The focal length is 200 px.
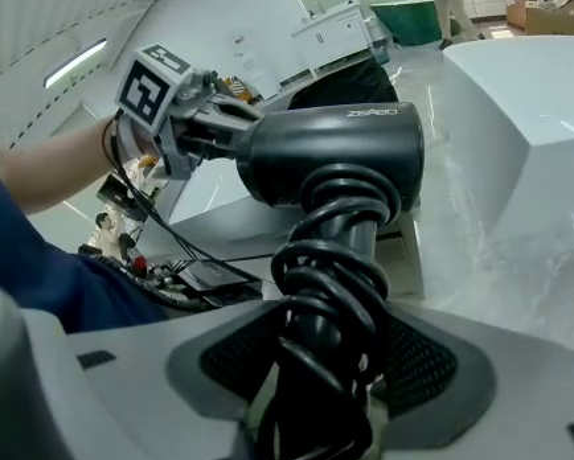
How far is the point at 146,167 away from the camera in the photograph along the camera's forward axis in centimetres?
362.0

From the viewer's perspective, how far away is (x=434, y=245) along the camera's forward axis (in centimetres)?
74.4

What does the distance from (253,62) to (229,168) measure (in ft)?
10.766

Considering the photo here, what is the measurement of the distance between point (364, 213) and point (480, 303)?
0.880 m

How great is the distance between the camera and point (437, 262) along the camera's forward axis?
0.709 metres

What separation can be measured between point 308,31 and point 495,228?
3097 mm

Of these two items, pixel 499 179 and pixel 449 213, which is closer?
pixel 499 179

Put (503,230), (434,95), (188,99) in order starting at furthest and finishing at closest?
(434,95), (503,230), (188,99)

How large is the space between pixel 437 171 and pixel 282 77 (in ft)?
11.111

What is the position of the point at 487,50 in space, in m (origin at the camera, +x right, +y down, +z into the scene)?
(0.793, -0.732, 0.349)

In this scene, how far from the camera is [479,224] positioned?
0.639 meters

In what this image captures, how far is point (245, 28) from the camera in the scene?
231.5cm

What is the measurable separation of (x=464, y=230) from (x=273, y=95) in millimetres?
3675

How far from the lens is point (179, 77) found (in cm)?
16.0

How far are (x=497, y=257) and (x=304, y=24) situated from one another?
323.6 cm

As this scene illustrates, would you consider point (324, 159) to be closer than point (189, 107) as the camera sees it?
Yes

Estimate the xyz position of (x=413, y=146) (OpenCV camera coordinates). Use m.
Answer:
(0.070, -0.046, 0.090)

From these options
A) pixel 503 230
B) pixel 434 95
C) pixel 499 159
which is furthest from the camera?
pixel 434 95

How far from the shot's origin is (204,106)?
20.5 centimetres

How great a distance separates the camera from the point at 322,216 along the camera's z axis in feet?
0.345

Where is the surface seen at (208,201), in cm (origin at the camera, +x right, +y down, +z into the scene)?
(-24.3, -8.3, 60.4)

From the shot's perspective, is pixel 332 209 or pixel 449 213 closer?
pixel 332 209

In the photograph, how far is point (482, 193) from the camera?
0.578 m
